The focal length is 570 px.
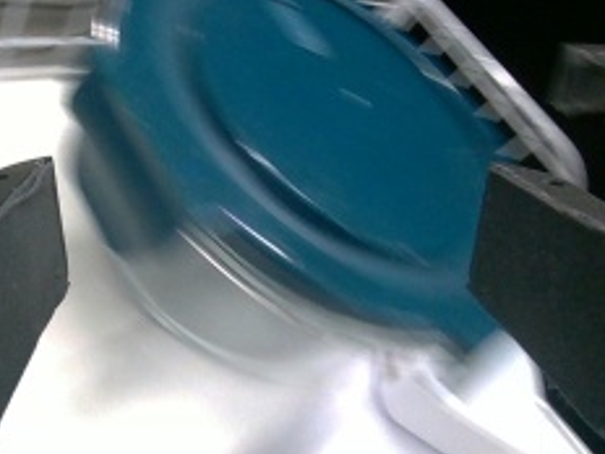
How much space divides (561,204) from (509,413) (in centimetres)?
53.6

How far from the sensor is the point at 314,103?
0.533 ft

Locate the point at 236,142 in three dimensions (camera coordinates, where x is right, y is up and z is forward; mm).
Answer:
(-16, 20, 133)

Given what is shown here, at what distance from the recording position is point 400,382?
46.2 cm

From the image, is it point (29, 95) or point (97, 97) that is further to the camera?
point (29, 95)

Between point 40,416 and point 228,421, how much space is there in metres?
0.126

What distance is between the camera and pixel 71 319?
0.352 m

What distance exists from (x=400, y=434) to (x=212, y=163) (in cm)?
41.4

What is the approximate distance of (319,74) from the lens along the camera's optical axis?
173 millimetres

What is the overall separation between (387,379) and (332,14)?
1.119ft

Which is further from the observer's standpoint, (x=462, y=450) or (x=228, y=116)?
(x=462, y=450)

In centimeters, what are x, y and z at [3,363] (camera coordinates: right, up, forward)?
(-4.2, -1.9, 7.5)

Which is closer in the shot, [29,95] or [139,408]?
[139,408]

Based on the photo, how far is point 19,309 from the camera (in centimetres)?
8.1

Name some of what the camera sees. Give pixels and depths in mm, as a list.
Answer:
- dark blue lid [306,144]: 148 mm

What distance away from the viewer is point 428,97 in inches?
8.34

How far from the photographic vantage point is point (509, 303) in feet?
0.344

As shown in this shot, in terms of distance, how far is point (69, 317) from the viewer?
0.352 metres
